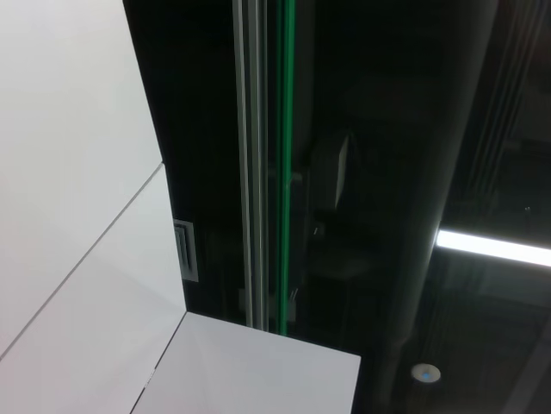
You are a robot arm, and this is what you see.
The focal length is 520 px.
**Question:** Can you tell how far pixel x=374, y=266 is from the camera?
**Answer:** About 297.5 cm

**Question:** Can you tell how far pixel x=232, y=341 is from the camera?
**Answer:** About 107.0 cm

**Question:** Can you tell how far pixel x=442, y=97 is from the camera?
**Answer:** About 230.6 cm

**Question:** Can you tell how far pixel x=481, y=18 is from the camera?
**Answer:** About 208.7 cm

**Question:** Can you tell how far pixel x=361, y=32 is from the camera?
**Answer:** About 218.9 cm

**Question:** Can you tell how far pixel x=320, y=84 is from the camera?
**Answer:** About 234.5 cm

